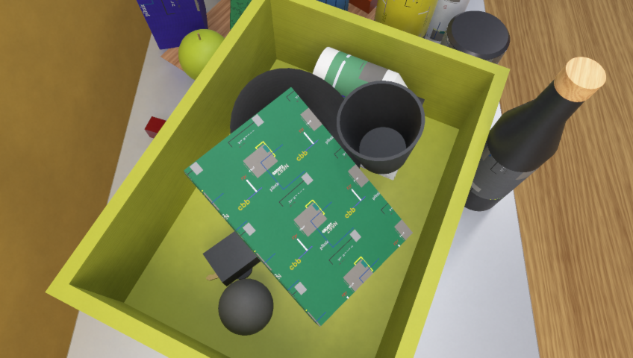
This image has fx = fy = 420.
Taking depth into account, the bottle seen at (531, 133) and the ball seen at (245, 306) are thirty-one centimetres apart.
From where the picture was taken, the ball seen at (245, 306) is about forty-one centimetres away.
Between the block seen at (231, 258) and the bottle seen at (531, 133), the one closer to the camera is the bottle.
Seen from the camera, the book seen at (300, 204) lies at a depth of thirty-seven centimetres.
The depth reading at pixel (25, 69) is seventy centimetres.
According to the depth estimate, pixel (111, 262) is forty-one centimetres from the camera.
